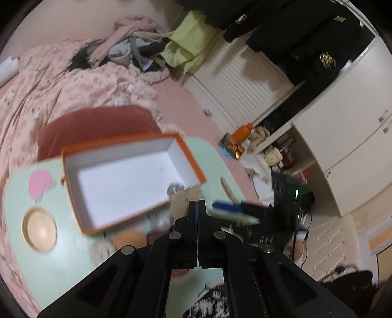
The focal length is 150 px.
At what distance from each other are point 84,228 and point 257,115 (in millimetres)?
928

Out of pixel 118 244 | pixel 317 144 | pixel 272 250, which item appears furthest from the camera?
pixel 317 144

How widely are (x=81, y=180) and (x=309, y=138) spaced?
0.885 m

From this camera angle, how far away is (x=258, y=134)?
2.704 feet

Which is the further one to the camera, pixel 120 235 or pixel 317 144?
pixel 317 144

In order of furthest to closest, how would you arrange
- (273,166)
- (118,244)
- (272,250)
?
(273,166) > (118,244) > (272,250)

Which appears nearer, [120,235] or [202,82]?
[120,235]

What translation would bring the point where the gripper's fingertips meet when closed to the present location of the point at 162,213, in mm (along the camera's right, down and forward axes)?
(-58, 51, 119)

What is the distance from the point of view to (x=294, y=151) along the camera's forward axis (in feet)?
3.019

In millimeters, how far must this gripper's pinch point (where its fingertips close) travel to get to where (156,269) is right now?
82

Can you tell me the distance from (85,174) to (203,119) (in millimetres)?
807

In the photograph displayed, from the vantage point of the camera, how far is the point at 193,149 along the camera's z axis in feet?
1.494

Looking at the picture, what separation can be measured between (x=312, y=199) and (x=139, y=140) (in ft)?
3.672

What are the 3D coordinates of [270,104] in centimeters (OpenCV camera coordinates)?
(42.5, -34.2, 73.4)

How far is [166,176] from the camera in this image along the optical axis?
0.328 metres

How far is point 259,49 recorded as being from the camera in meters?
0.554

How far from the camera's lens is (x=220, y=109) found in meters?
0.946

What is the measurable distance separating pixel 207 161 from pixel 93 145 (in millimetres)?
331

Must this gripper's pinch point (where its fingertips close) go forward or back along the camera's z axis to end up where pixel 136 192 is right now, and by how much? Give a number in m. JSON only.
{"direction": "forward", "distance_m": 0.137}

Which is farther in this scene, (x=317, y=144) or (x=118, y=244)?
(x=317, y=144)

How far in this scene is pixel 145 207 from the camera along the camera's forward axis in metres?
0.262

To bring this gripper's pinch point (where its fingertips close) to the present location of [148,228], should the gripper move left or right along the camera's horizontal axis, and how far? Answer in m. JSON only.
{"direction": "left", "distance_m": 0.083}

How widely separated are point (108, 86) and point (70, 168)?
0.356 meters

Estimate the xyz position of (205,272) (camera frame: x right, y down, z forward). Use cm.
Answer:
(2.0, 21.6, 24.5)

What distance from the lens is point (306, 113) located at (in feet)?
1.868

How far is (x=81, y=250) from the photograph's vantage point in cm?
15.5

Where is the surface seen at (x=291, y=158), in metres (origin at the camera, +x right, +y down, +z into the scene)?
(0.676, -0.049, 0.923)
